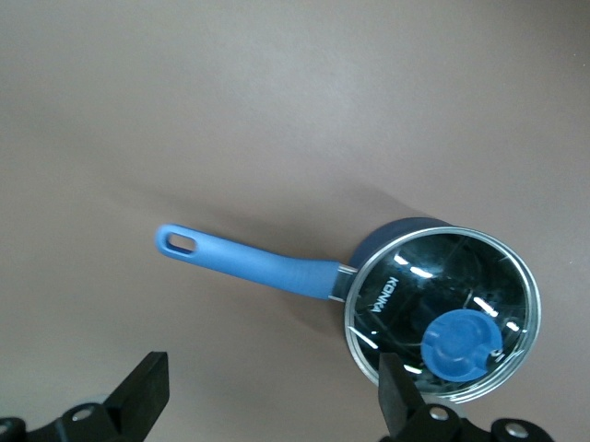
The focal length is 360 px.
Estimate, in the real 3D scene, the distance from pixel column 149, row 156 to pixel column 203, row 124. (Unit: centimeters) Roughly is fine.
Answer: 7
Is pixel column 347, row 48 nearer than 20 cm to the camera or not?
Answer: No
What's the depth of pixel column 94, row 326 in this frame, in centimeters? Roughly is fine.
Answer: 43
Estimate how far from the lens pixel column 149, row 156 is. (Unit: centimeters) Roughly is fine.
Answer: 39
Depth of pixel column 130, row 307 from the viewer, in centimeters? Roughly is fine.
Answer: 42
